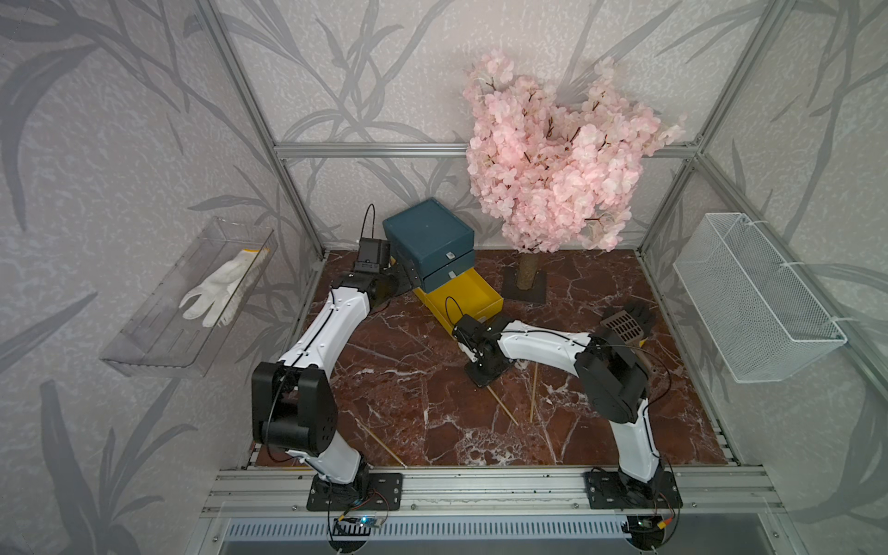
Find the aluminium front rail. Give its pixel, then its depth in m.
(231, 493), 0.763 m
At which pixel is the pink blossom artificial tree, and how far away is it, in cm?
(556, 180), 63.6 cm
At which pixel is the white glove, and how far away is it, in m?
(220, 296), 0.686 m
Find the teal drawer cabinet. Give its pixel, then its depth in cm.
(441, 243), 93.5 cm
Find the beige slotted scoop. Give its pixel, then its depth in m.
(624, 329), 0.980 m
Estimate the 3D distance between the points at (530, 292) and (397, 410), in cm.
53.7
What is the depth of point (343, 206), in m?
1.13
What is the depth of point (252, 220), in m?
0.91
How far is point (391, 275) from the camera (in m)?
0.77
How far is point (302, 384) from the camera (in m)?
0.44
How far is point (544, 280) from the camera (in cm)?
114.7
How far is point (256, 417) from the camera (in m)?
0.45
